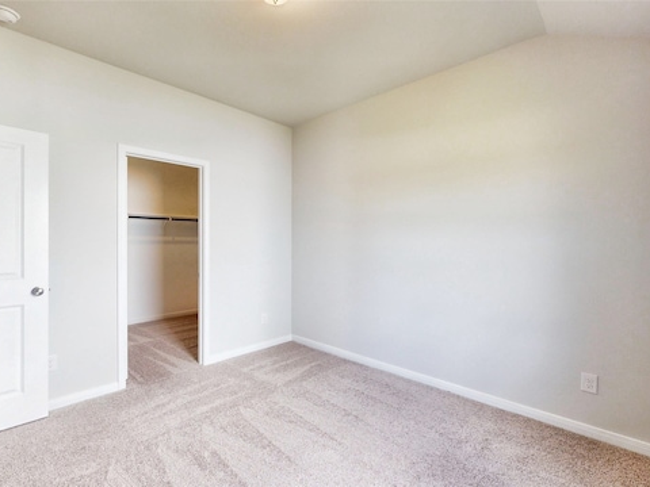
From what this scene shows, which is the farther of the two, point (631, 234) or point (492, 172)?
point (492, 172)

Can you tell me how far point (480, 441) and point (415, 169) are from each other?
207 centimetres

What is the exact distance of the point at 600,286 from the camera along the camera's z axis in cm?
219

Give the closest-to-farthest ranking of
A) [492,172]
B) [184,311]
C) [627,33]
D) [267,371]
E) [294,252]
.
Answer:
1. [627,33]
2. [492,172]
3. [267,371]
4. [294,252]
5. [184,311]

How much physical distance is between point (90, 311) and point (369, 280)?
7.94 ft

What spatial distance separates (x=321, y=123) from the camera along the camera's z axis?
3776 mm

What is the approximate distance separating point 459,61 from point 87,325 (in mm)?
3528

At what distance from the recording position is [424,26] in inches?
87.7

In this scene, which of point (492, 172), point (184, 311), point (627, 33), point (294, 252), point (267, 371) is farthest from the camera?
point (184, 311)

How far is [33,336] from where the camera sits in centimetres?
215

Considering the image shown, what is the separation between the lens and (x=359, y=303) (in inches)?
136

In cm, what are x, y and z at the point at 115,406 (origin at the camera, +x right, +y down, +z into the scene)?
(-155, 120, 240)

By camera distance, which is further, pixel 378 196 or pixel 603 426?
pixel 378 196

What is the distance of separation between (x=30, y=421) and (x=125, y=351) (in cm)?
71

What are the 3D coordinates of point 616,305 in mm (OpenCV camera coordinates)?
(1729, 368, 2139)

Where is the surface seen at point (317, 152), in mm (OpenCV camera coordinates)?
(-101, -1032, 3832)

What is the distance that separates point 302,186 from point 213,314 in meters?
1.76

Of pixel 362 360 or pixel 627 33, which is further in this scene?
pixel 362 360

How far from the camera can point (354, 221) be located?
3494 millimetres

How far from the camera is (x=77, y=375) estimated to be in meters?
2.46

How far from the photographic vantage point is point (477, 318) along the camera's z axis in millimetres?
2691

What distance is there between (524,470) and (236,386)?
204cm

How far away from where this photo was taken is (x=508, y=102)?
2517 mm
